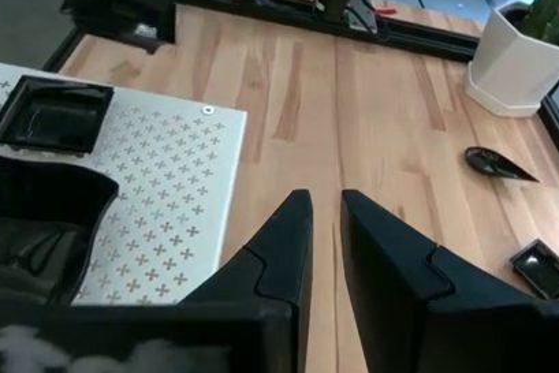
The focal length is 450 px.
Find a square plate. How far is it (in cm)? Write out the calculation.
Position in the image: (51, 118)
Opposite edges: (1, 109), (101, 121)
Size in the image = √((101 - 1)² + (121 - 109)²) = 101 px
Actual size ≈ 6.4 cm
Depth = focal length × actual size / size in the image = 450 × 6.4 / 101 = 28.5 cm
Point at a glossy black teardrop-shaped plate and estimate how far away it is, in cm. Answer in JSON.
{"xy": [484, 160], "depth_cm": 60.6}
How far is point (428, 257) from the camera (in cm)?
7.0
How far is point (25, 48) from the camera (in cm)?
190.9
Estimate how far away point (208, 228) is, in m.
0.276
